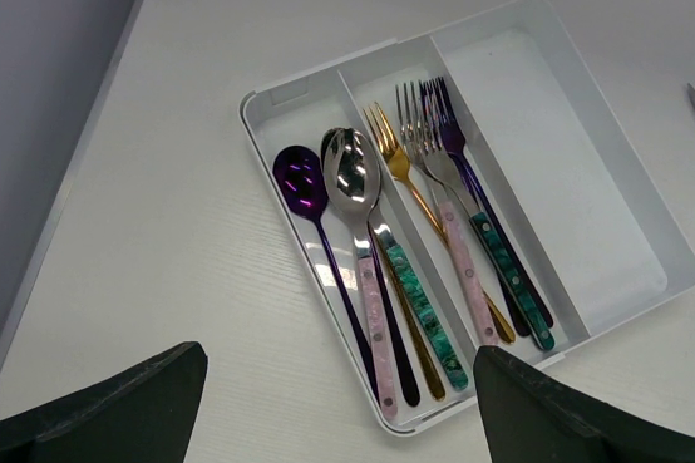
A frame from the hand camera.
Please estimate the fingertips' distance from the green marbled riveted handle located at 419,303. Answer in centimetres. Digits only.
Answer:
21.5
Estimate the left/right move needed to align the gripper with the smooth white plastic tray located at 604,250. Answer in centimetres. Digits only. Use signs: + is left.
Answer:
-20.1
Tell me whether the pale pink riveted handle located at 476,298 is left or right of the end effector.
Answer:
right
Tell me whether the jaws would still fall short of the smooth white plastic tray once pushed 30 cm along their axis.
Answer:
No
How much distance separates the camera from the pale pink riveted handle located at 476,298 in centimetres? Digits only.
Answer:
36.5
Estimate the distance between the camera and the silver spoon located at 353,178. Answer in centimetres. Digits only.
Answer:
35.7
